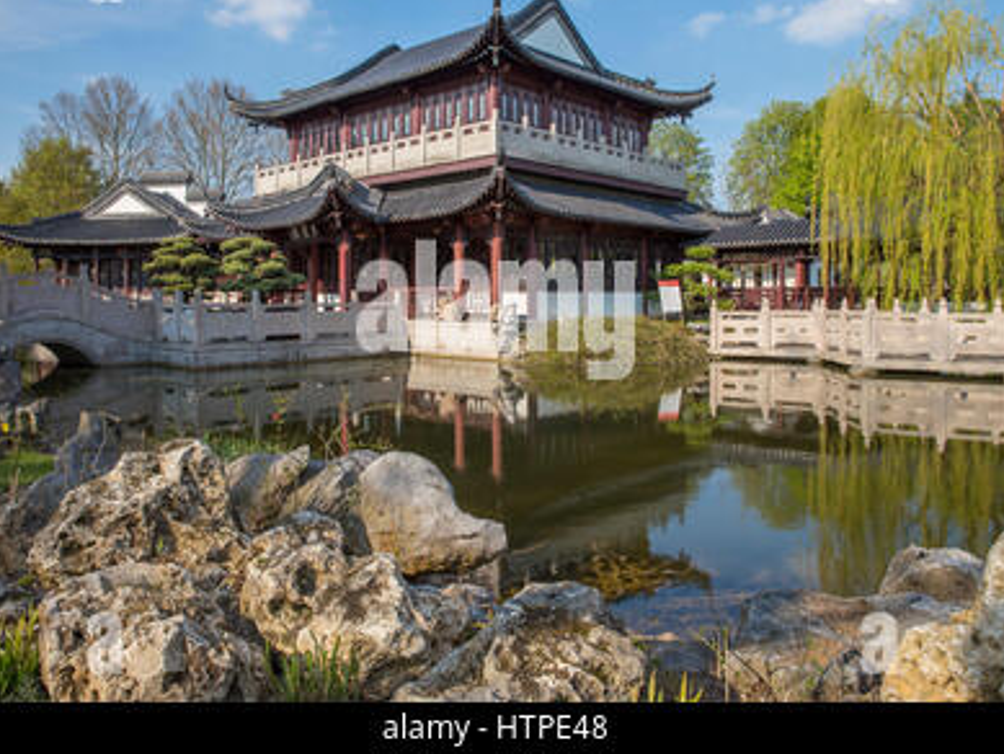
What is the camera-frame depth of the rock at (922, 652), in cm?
240.6
